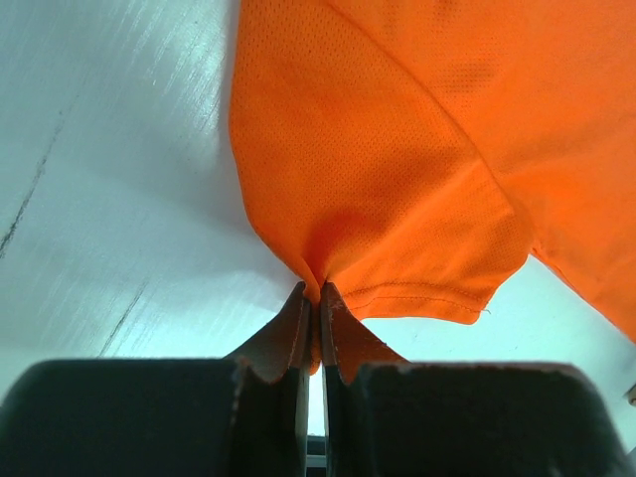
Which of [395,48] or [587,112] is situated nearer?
[395,48]

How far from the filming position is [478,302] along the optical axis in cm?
20.8

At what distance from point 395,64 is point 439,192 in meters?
0.054

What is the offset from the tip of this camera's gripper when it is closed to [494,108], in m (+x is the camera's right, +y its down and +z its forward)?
(0.074, -0.073, 0.011)

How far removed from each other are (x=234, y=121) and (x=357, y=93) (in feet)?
0.140

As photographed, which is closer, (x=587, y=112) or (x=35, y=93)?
(x=35, y=93)

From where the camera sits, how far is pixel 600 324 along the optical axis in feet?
1.036

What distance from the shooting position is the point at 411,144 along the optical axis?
14.8cm

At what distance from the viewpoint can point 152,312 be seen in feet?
0.470

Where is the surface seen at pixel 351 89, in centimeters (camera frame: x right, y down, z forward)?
(1.0, -5.2, 13.0)

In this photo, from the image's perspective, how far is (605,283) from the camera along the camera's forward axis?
0.887ft

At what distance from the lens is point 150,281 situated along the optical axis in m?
0.137

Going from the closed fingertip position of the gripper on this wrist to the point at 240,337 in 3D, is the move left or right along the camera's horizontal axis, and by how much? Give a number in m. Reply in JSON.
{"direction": "left", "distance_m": 0.033}

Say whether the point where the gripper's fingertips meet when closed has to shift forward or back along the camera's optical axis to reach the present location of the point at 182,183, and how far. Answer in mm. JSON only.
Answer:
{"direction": "back", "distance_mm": 25}

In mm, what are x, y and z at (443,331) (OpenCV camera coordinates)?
(72, 51, 229)

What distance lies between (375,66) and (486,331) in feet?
0.615

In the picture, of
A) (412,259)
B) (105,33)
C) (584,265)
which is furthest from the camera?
(584,265)

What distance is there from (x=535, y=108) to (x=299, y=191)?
0.378ft

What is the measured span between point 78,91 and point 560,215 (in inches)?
9.01

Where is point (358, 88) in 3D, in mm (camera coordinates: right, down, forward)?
(13, -52, 131)

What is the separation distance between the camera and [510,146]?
6.85 inches

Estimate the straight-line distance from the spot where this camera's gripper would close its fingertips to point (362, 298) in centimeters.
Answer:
3.4

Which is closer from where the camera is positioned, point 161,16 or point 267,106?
point 161,16

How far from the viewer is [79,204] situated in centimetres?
11.5

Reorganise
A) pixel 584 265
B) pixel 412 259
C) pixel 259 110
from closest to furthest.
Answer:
pixel 259 110, pixel 412 259, pixel 584 265

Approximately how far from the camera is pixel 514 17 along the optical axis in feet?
0.465

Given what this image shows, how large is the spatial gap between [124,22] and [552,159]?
0.610 ft
